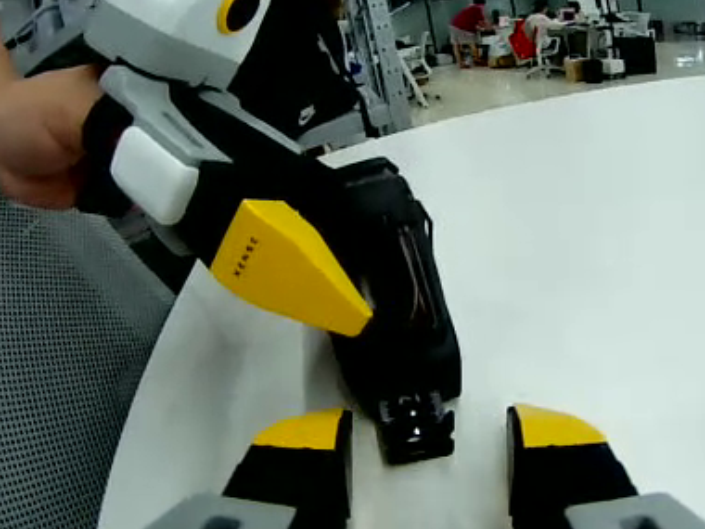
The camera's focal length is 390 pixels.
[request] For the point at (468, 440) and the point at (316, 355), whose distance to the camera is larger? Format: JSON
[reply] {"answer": "point at (316, 355)"}
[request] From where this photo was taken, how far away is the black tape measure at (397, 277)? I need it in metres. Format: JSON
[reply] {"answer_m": 0.128}
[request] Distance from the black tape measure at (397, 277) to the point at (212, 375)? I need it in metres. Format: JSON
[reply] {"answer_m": 0.137}
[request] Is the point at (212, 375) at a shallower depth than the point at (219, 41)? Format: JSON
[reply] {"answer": false}
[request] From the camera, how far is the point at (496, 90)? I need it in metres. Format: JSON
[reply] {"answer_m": 3.964}
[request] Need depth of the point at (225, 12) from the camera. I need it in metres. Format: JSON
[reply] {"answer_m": 0.135}
